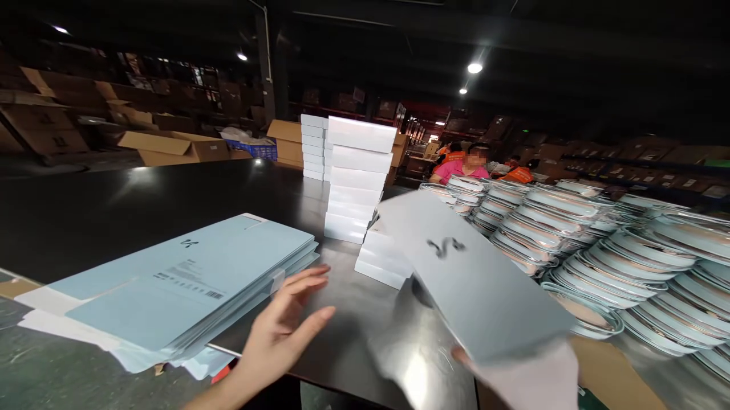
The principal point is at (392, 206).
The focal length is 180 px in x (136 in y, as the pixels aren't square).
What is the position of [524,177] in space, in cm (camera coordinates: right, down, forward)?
(229.7, -67.9, 314.9)

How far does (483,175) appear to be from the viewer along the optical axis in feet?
4.686

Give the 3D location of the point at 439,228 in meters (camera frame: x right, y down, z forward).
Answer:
(0.042, 0.025, 0.160)

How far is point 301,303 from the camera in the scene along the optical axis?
24.3 cm

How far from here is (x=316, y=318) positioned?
0.188 metres

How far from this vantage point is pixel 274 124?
196.4 centimetres

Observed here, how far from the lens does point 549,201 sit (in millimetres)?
463

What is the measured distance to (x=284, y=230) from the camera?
468mm

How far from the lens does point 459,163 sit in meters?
1.465

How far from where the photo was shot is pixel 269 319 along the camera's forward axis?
180 millimetres

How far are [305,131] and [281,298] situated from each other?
117.8 centimetres

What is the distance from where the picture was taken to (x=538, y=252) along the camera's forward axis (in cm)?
49.3

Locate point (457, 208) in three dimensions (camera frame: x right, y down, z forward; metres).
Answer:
(0.263, 0.009, 0.729)
